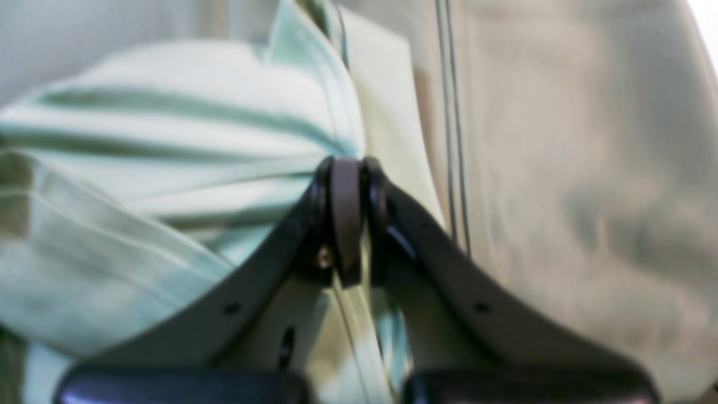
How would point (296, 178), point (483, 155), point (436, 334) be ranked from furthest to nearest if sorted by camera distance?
point (483, 155), point (296, 178), point (436, 334)

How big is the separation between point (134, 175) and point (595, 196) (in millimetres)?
239

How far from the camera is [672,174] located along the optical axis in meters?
0.176

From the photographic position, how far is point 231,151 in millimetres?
142

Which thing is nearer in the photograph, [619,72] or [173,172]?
[173,172]

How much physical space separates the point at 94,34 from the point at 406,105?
19.5 cm

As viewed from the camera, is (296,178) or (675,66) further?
(675,66)

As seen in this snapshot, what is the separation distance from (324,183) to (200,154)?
0.077 metres

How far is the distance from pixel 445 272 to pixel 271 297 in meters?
0.037

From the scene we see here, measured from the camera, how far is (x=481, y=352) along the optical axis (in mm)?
51

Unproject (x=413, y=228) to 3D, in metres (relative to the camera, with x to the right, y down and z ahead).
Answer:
(0.014, 0.007, 0.082)

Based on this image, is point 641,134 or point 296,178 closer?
point 296,178

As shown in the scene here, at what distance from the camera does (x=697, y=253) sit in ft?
0.546

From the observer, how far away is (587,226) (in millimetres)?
170

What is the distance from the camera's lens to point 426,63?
18.5 cm

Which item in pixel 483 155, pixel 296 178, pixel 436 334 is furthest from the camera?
pixel 483 155

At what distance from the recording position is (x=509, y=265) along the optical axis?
16.5 cm

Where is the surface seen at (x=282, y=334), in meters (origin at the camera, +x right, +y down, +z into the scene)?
(-0.018, 0.030, 0.070)

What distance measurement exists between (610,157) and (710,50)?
0.105m

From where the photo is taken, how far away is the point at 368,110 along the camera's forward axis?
0.516 ft

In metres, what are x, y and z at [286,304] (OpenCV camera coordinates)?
(-0.017, 0.024, 0.071)

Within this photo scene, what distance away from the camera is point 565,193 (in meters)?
0.173

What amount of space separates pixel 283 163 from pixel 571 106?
171 millimetres
